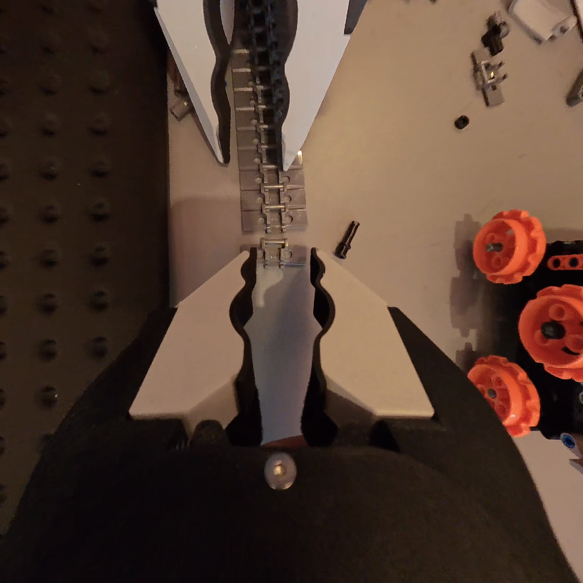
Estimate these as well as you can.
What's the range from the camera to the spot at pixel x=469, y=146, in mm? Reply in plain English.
Measured from the camera, the spot at pixel x=469, y=146 is 181 millimetres away.
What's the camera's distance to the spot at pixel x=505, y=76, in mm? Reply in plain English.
The spot at pixel x=505, y=76 lies at roughly 178 millimetres from the camera.
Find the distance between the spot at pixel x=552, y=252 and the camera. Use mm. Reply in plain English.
Seen from the camera, the spot at pixel x=552, y=252 lies at a depth of 153 millimetres.
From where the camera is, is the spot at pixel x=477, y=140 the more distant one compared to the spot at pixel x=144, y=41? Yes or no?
Yes
